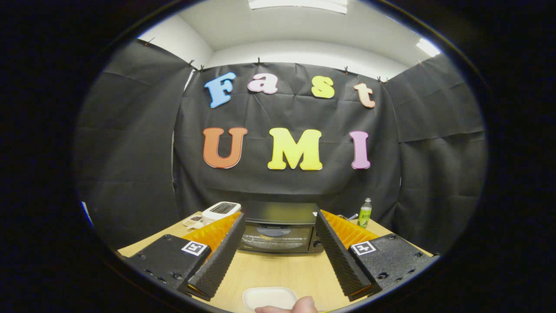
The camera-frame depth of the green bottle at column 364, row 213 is 57.0 centimetres.
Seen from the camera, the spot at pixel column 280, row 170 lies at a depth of 90.4 centimetres.
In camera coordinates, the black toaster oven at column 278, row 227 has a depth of 40.4 centimetres.
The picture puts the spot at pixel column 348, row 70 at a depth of 108.3 centimetres.
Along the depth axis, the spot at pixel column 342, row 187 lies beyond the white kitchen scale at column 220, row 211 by 35.0 centimetres.
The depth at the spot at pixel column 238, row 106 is 97.2 centimetres.
